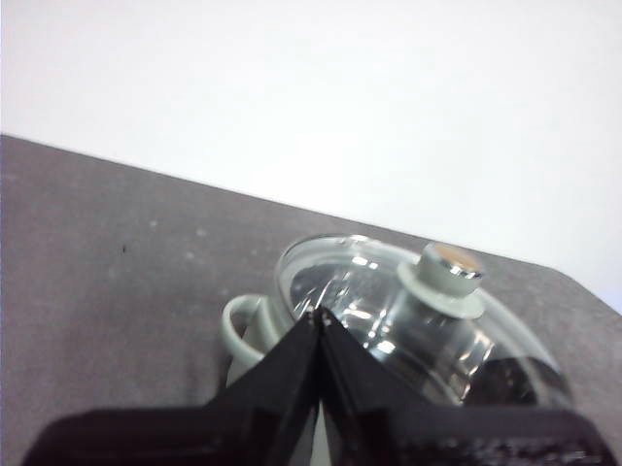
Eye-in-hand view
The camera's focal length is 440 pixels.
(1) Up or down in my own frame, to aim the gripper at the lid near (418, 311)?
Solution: Down.
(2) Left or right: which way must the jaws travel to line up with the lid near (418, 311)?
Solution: Right.
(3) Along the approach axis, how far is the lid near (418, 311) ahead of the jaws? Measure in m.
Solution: 0.173m.
